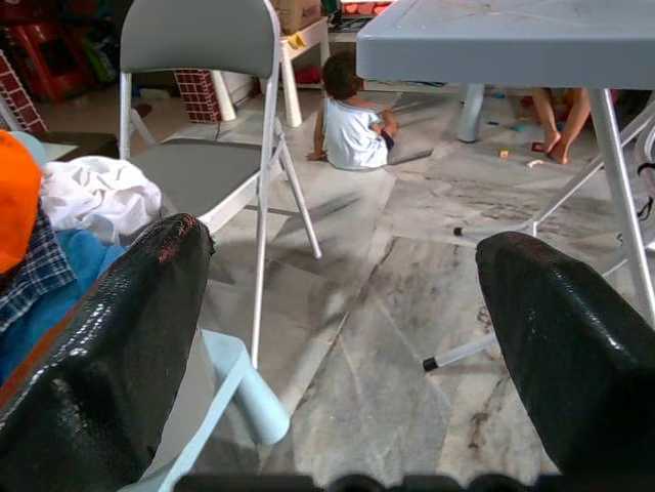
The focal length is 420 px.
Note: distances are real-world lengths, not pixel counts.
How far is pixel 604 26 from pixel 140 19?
970mm

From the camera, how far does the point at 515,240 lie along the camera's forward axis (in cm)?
9.2

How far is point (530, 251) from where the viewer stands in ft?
0.273

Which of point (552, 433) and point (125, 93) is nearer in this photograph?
point (552, 433)

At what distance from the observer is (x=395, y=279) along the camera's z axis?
1.216 m

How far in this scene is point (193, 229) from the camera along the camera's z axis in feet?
0.304

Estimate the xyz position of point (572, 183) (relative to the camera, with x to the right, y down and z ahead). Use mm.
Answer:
(593, -141, 1000)

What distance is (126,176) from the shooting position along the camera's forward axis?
1.477ft

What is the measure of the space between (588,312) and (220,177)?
90.3cm

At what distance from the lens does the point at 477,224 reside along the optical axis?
1.362m

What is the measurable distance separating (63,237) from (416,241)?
3.587 ft

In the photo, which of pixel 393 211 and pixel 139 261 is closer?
pixel 139 261

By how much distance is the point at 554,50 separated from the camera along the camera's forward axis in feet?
1.205

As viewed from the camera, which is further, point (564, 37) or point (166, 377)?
point (564, 37)

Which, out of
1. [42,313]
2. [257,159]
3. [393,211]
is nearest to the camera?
[42,313]

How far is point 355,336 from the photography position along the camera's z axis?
1.075 m

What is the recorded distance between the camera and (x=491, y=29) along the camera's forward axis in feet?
1.280

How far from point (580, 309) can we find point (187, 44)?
3.508ft

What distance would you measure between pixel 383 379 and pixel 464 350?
0.648 ft

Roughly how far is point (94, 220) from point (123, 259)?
0.391m

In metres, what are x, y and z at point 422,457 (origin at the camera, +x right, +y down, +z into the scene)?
(0.190, 0.432, 0.832)

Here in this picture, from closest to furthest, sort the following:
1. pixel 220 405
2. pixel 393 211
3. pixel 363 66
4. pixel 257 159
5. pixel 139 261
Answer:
pixel 139 261 < pixel 363 66 < pixel 220 405 < pixel 257 159 < pixel 393 211

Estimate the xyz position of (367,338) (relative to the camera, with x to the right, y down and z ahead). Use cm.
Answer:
(10.3, 24.7, 106.5)
